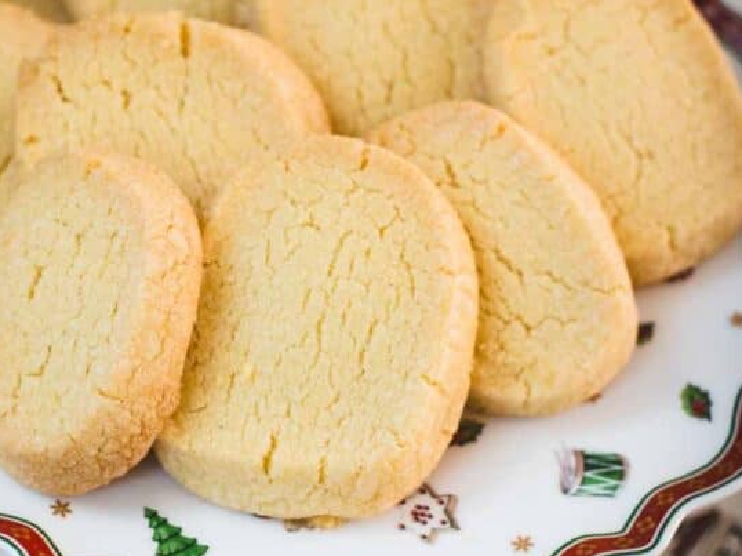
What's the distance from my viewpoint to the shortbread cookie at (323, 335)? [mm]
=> 404 mm
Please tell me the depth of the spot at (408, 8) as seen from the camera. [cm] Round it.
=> 44 cm
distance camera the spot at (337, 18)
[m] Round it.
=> 0.44 m
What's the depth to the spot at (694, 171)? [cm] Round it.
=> 43 cm
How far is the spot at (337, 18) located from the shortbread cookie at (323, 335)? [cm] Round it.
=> 7 cm
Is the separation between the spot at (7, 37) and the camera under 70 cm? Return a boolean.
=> True
